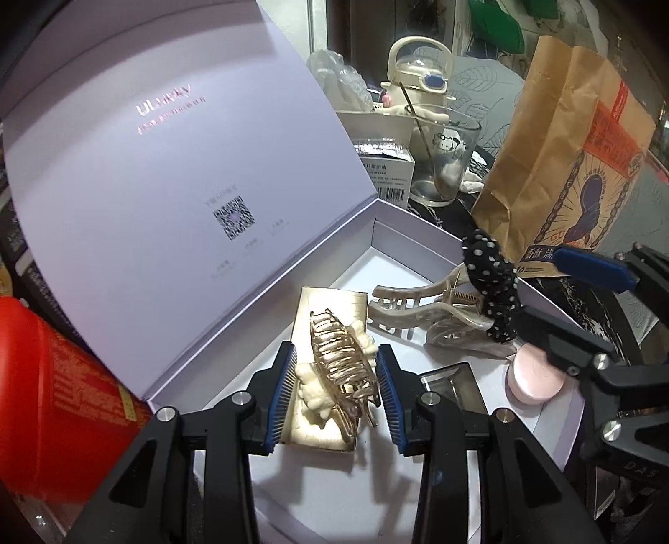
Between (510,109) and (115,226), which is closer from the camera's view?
(115,226)

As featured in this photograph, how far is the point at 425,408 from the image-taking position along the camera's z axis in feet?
0.23

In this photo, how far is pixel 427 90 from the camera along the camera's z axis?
0.789ft

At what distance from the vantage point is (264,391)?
83 millimetres

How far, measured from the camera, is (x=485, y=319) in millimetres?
132

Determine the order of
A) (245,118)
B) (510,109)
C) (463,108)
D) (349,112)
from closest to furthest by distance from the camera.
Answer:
1. (245,118)
2. (349,112)
3. (510,109)
4. (463,108)

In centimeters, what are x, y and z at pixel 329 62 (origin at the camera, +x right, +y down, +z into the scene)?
(-0.5, -25.7, 21.7)

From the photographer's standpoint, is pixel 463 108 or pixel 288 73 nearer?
pixel 288 73

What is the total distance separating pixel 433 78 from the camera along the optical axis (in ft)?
0.76

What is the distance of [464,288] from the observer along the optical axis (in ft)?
0.49

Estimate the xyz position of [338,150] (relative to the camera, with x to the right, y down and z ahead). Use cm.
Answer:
(0.3, -9.7, 17.0)

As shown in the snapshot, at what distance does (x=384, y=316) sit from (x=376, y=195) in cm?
9.8

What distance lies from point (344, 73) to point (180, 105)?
222 millimetres

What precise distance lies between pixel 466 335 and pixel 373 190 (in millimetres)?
132

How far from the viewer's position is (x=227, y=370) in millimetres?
156

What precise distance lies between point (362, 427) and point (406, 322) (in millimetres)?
78

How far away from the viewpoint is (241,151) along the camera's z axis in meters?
0.13

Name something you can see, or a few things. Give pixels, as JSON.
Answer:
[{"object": "gold box", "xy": [330, 306]}]
